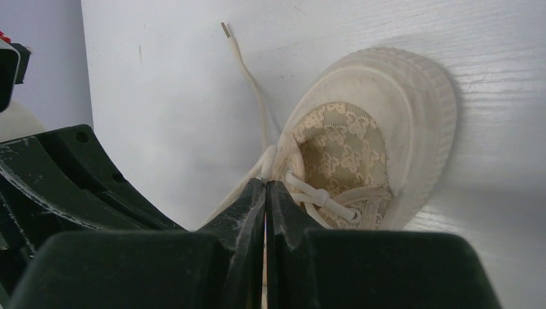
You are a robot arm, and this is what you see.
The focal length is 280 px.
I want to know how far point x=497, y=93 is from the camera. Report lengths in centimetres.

14.5 cm

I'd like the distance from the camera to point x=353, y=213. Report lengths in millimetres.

151 mm

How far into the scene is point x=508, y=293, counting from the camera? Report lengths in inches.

5.9 in

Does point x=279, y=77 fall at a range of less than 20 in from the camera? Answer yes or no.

yes

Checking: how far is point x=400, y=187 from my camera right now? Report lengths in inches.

5.5 in

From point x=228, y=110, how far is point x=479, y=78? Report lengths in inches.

8.4 in

